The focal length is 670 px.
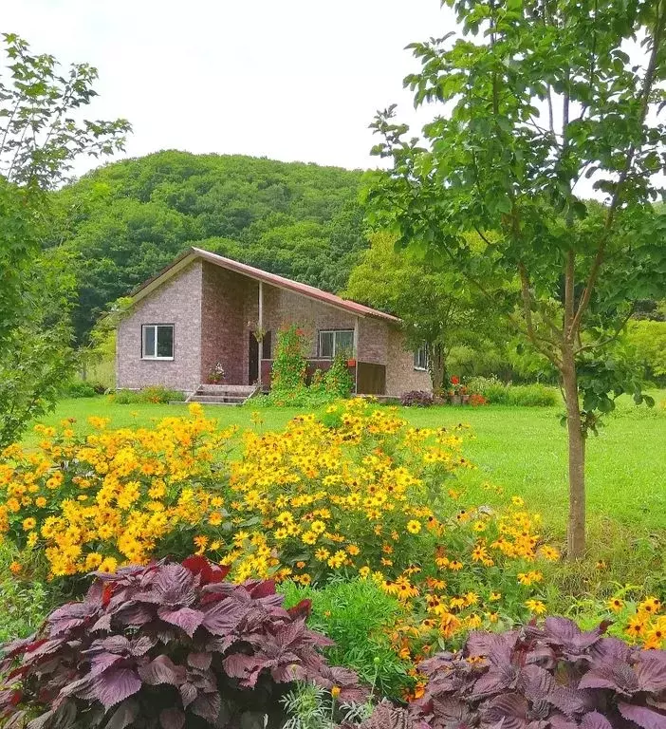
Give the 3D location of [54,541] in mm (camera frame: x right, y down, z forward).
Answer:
(-1392, 885, 3363)

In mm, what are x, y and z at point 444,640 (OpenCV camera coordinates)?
(434, 1073, 2619)

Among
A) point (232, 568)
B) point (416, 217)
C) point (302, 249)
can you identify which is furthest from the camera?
point (302, 249)

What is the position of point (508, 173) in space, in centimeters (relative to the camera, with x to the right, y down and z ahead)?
(87, -94, 332)

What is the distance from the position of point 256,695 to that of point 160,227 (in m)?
33.9

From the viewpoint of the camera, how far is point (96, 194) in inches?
199

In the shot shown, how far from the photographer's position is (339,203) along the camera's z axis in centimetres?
3556

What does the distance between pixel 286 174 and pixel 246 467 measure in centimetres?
3601

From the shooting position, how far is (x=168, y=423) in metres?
3.94

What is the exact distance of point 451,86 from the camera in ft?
10.8

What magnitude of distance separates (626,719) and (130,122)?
5.00 m

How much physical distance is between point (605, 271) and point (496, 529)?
1.66 metres

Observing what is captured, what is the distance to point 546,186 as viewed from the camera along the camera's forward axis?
11.3 feet

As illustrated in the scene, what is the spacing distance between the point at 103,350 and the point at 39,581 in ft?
7.04

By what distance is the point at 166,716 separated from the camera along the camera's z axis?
190 cm

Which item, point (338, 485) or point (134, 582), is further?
point (338, 485)

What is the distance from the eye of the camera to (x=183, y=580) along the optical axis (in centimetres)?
210

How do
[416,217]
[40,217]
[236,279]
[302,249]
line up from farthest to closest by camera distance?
[302,249] > [236,279] > [40,217] > [416,217]

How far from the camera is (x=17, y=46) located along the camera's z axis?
4.54 meters

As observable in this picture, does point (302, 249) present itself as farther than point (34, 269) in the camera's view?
Yes

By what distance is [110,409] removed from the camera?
1526cm

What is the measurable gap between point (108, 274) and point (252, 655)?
120 ft
